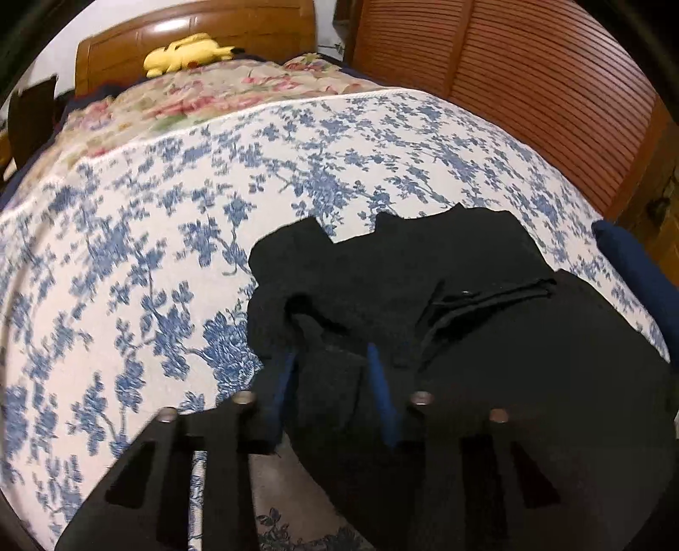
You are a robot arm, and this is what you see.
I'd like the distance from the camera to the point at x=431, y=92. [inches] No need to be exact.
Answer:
Roughly 29 in
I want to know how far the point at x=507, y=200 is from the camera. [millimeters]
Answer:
Roughly 291 mm
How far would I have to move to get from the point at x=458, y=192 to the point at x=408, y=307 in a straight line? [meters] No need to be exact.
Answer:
Roughly 0.21 m
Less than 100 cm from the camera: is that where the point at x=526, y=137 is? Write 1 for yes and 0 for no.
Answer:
1
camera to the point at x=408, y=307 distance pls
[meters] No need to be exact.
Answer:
Roughly 0.16 m
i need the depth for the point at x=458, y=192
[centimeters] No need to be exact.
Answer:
Roughly 28 cm
